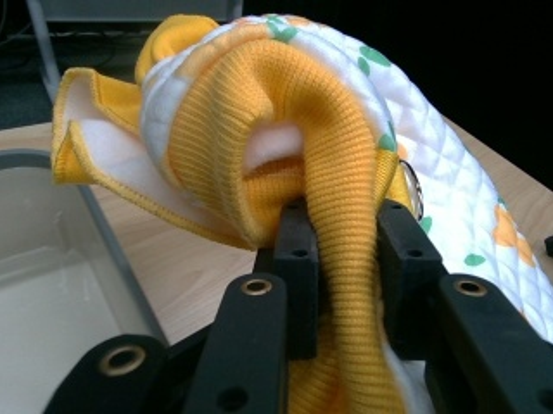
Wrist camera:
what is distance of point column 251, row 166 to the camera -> About 9.4 cm
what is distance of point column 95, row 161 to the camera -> About 11.0 cm
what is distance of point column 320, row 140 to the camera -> About 9.0 cm
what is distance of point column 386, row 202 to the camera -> About 9.7 cm
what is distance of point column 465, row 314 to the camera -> About 6.1 cm
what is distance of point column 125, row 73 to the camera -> About 167.5 cm
